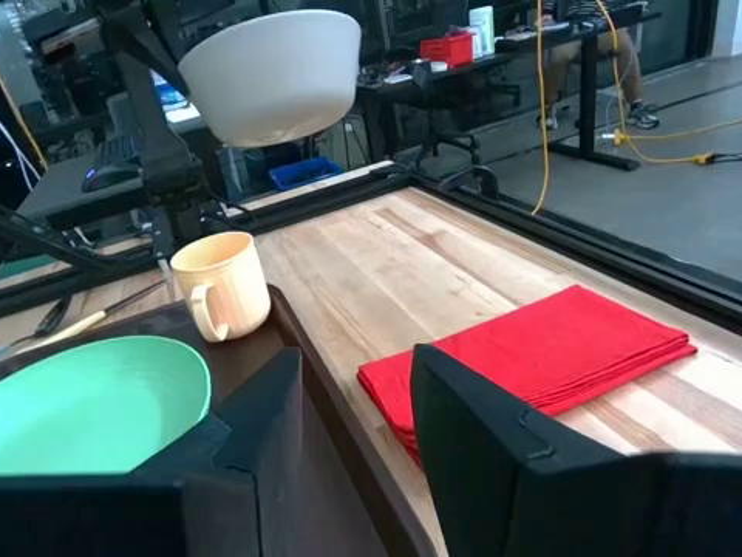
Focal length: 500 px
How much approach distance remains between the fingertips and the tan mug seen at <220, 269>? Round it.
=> 14 in
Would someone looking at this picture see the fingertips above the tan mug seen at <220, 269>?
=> nope
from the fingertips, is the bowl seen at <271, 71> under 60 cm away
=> yep
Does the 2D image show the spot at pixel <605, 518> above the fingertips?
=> nope
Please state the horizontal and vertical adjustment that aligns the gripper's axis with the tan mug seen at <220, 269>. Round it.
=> left by 4 in / down by 4 in
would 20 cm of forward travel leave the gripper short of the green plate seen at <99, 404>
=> yep
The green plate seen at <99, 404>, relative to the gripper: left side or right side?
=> left
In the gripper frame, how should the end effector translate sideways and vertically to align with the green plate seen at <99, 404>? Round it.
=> left by 8 in / down by 8 in
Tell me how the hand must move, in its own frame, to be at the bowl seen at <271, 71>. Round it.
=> left by 2 in / up by 3 in / forward by 13 in
